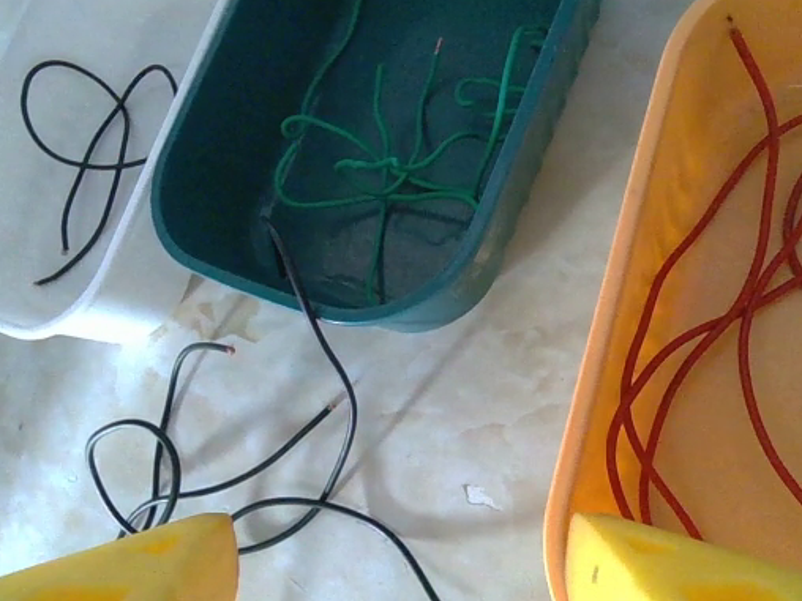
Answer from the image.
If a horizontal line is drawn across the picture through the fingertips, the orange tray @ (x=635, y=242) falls above it.
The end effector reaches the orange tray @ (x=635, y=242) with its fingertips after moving 7 cm to the right, 1 cm up and 11 cm forward.
